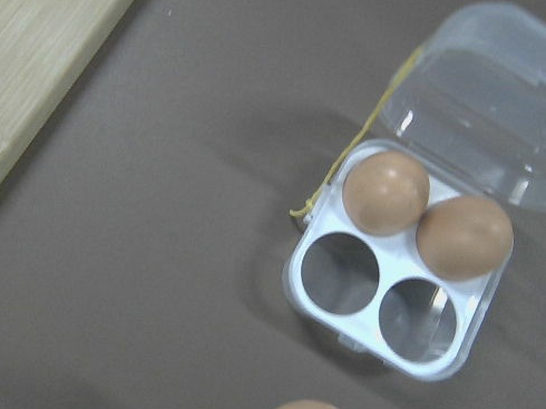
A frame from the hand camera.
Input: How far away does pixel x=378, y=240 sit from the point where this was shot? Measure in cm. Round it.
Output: about 27 cm
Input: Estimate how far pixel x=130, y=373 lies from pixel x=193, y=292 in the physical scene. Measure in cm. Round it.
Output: about 5 cm
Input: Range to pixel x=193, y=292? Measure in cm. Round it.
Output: about 28 cm
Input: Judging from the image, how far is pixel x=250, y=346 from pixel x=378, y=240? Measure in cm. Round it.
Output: about 9 cm
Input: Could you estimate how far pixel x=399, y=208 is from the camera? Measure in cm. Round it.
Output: about 25 cm
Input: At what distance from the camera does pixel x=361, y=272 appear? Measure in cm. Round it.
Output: about 29 cm
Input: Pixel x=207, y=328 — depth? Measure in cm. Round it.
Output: about 28 cm
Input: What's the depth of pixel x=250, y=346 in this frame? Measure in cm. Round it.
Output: about 28 cm
